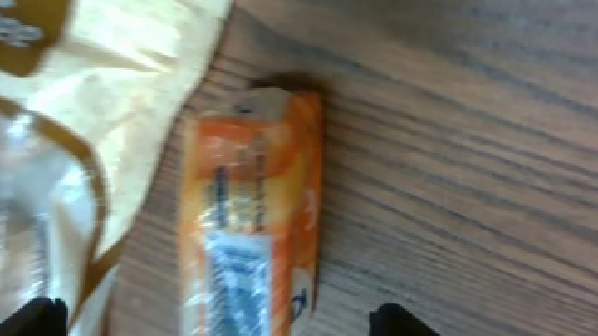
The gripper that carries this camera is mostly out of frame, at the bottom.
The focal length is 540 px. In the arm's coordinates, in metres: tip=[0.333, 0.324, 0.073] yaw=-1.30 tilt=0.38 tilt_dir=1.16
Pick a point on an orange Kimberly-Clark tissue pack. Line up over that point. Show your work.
Orange Kimberly-Clark tissue pack: pixel (253, 140)
Spot straight below the gripper: (260, 261)
Offset right in the image ≈ -0.001 m
Offset up in the image ≈ 0.028 m
Image right, in the arm's axes = (cos(yaw), sin(yaw)) = (cos(-1.30), sin(-1.30)) = (0.267, -0.964)
Image up, in the arm's axes = (-sin(yaw), cos(yaw)) = (0.964, 0.267)
Move = offset right × image right + offset up × image up = -0.001 × (0.267, -0.964) + 0.028 × (0.964, 0.267) = (0.027, 0.008) m
New position = tip + move = (0.333, 0.324) + (0.027, 0.008) = (0.360, 0.332) m
Length of the move = √(0.027² + 0.008²) = 0.028 m
Already lined up (within 0.02 m)? 0.028 ≥ 0.02, so no
